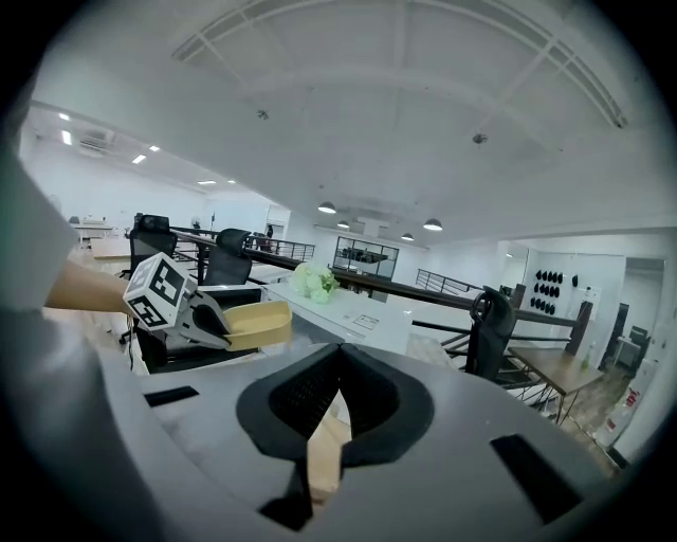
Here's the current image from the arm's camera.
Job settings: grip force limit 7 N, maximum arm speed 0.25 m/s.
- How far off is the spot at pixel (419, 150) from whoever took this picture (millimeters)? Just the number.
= 2715
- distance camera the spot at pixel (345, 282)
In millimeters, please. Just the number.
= 1095
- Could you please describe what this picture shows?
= A wide-angle view from a gripper shows a bright office with desks, black chairs and railings, while an arm at the left is next to another gripper with a black-and-white marker cube.
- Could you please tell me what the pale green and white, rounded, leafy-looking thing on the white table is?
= It looks like a bunch of flowers.
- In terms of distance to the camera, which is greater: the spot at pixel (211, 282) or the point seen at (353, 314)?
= spot at pixel (211, 282)
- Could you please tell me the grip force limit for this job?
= The grip force limit is 7 N.
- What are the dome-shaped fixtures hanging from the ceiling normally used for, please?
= They are lamps, normally used to light the room.
